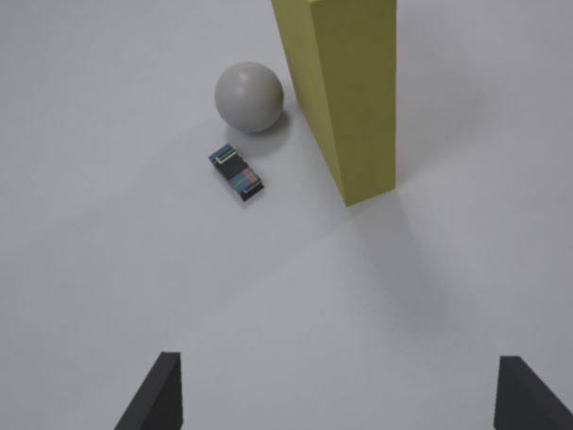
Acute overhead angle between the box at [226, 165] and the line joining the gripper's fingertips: 52 deg
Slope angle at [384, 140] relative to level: 90 deg
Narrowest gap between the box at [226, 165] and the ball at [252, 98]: 1.5 centimeters
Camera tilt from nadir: 31 deg
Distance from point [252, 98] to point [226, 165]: 6.6 centimeters
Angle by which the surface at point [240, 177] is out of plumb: 90 deg
